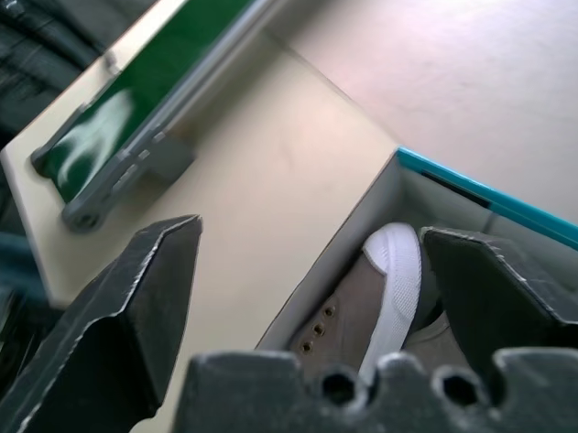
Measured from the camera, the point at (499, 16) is 0.306 meters away.
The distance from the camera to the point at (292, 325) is 0.248 meters.
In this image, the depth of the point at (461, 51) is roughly 0.309 meters.
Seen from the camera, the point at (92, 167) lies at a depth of 0.329 meters.
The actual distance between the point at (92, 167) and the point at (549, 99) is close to 0.380 meters.
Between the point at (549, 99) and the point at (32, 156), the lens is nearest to the point at (549, 99).
